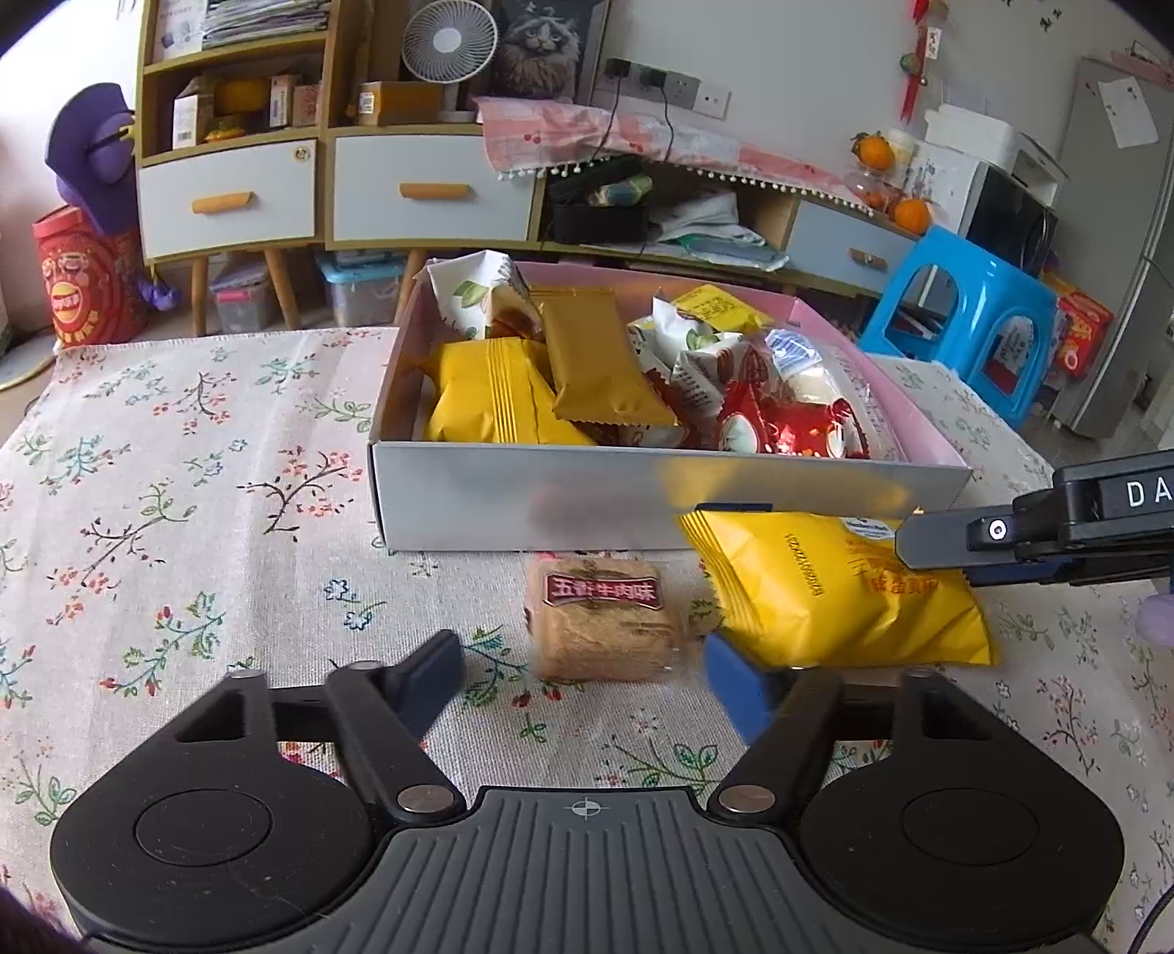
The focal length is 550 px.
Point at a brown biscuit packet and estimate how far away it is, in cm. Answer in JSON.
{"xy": [604, 628], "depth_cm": 15.0}
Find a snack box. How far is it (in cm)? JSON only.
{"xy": [661, 500], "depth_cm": 18.2}
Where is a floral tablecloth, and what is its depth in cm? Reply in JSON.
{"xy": [184, 478], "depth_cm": 18.9}
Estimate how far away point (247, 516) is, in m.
0.180
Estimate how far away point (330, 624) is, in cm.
15.6
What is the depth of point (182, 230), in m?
0.677
